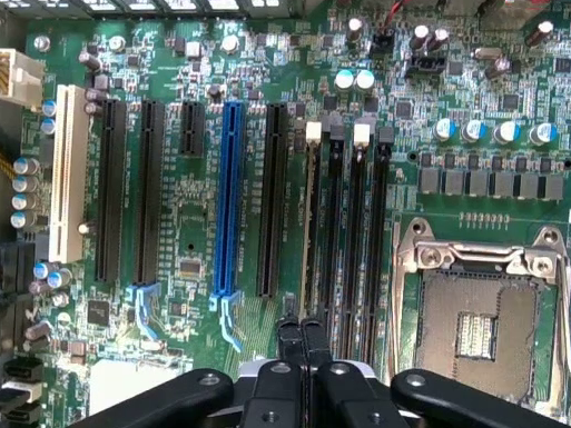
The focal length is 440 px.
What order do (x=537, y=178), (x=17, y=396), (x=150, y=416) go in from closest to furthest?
1. (x=150, y=416)
2. (x=537, y=178)
3. (x=17, y=396)

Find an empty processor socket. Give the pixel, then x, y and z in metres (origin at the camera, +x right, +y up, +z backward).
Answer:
(478, 327), at (0.087, -0.051, -0.201)

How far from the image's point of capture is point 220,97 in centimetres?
21.2

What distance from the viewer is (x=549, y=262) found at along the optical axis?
192 mm

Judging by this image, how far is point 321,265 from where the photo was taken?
0.207 m

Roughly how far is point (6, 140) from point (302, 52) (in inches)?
6.30

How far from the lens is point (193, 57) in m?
0.212

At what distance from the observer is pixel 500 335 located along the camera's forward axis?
0.200 meters

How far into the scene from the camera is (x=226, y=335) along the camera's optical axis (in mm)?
198

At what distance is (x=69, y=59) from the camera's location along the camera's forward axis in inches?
8.62

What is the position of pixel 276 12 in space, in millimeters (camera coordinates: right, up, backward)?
(-4, 95, -204)

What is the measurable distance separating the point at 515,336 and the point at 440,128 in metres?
0.099

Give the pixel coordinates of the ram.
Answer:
(309, 225)

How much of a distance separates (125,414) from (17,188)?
0.568 feet

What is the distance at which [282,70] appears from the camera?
209 millimetres

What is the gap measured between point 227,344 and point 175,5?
165 mm

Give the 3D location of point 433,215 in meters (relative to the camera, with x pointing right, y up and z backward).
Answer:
(0.067, 0.000, -0.203)

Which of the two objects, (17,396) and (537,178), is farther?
(17,396)

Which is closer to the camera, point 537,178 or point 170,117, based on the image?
point 537,178
